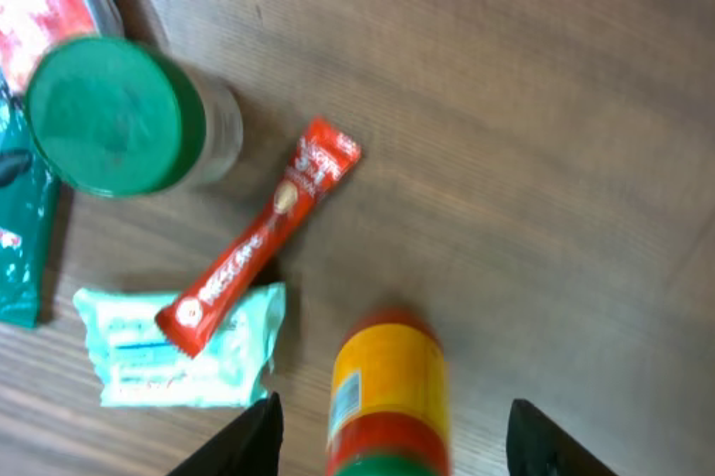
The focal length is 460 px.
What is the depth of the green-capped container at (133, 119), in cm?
19.4
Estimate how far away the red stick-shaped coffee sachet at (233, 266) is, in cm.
26.2
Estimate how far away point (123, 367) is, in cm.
27.3
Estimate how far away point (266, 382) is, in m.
0.31
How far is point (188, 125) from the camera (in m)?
0.19
